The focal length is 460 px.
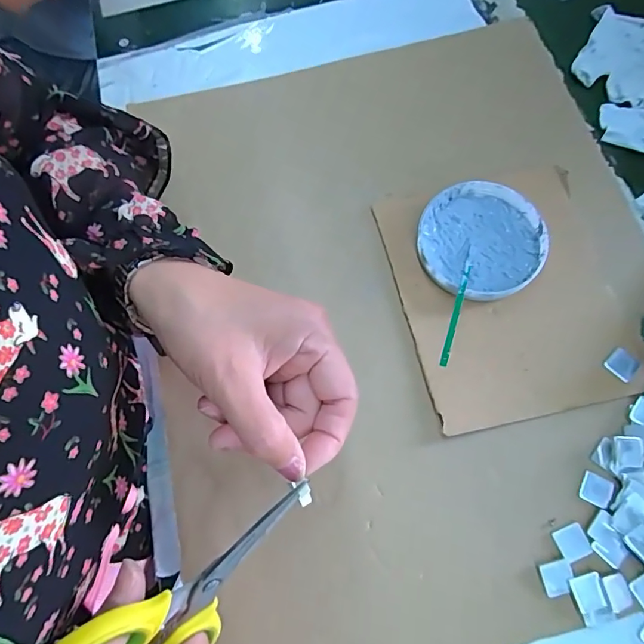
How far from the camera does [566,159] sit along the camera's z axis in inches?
16.19

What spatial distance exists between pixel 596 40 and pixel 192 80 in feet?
1.342

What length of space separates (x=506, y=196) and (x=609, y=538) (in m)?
0.264

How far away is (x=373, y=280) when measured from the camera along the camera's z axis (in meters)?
0.390

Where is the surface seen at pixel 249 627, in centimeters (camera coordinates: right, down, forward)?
(-4.8, 20.0, 29.9)

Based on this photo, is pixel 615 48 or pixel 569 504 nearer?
pixel 569 504

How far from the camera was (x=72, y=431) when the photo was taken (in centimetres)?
18.9

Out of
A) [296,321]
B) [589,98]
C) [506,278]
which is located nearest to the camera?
[296,321]

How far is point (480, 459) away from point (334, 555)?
4.80 inches

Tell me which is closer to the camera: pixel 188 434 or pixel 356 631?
pixel 356 631

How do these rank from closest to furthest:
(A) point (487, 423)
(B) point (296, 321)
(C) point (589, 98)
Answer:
1. (B) point (296, 321)
2. (A) point (487, 423)
3. (C) point (589, 98)

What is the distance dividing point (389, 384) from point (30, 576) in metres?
0.237

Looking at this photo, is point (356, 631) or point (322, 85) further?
point (322, 85)

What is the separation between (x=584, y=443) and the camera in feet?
1.084

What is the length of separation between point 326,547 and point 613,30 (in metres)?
0.553

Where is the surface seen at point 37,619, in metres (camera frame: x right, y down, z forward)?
(-0.118, 0.124, 0.190)

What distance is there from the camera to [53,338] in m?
0.183

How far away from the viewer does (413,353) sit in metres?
0.355

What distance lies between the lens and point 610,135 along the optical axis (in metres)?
0.423

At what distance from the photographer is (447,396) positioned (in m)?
0.342

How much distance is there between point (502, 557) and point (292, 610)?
0.145 meters

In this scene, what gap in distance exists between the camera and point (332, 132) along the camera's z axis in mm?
476

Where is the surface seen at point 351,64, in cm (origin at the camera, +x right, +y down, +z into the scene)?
(3.0, -25.8, 45.9)
